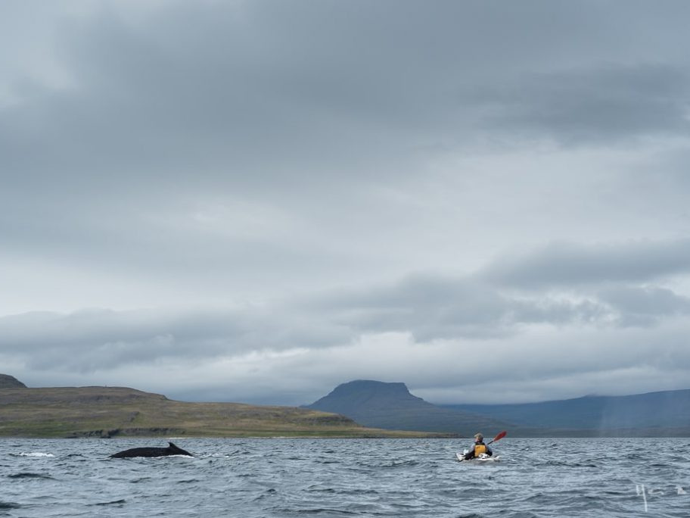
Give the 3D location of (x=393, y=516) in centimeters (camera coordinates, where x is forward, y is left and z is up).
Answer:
(3178, -206, -1084)

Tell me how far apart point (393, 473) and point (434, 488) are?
1569cm

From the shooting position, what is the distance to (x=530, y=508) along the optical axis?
34.6 meters

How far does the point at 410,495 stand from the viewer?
40539mm

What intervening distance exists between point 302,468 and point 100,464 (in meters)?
20.9

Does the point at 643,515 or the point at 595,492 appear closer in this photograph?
the point at 643,515

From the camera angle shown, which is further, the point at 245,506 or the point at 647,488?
the point at 647,488

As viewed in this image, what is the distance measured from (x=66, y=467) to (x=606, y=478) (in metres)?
47.7

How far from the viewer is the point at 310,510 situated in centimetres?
3487

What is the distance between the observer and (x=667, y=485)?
44847mm

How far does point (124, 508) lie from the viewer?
3567cm

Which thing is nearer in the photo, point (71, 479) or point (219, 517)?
point (219, 517)

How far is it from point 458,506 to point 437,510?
2400 millimetres

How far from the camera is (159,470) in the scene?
62.0 meters

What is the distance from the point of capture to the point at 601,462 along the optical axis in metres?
78.3

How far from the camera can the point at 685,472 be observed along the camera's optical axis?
191 feet

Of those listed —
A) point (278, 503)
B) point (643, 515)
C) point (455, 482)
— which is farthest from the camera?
point (455, 482)

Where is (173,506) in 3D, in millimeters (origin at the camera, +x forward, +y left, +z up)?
(36604, 8281, -11954)

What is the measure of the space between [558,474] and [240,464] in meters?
32.4

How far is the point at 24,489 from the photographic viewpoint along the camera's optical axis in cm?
4616

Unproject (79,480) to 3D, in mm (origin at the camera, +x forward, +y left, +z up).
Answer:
(53240, 18605, -15547)

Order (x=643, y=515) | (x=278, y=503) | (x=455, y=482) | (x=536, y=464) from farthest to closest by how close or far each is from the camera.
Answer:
(x=536, y=464), (x=455, y=482), (x=278, y=503), (x=643, y=515)

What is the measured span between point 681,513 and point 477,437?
139ft
